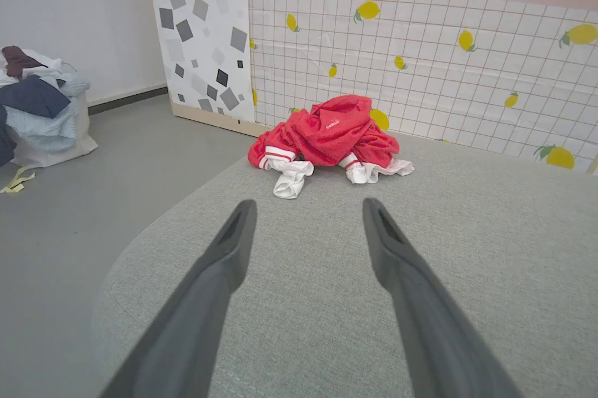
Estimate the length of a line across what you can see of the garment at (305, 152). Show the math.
Real span ≈ 18.8 cm
Edges: (253, 165), (383, 133)
Span in pixels = √((383 − 253)² + (165 − 133)²) = 134 px
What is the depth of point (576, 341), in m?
0.19
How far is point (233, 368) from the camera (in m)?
0.19
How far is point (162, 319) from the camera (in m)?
0.06
